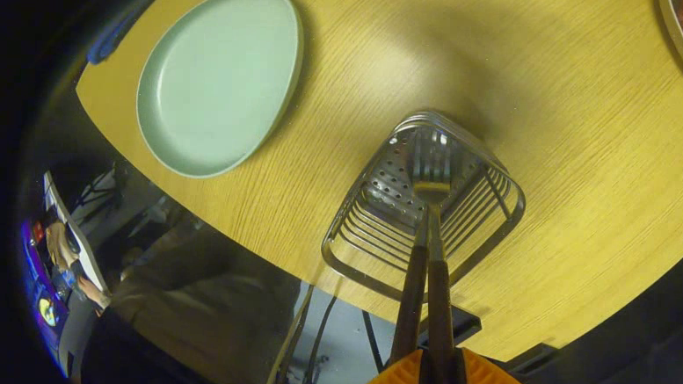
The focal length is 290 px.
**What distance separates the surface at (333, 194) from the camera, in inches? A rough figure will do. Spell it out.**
Ten inches.

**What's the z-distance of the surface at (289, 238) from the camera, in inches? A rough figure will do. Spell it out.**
Twelve inches.

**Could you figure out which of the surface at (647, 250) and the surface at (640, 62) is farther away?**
The surface at (647, 250).

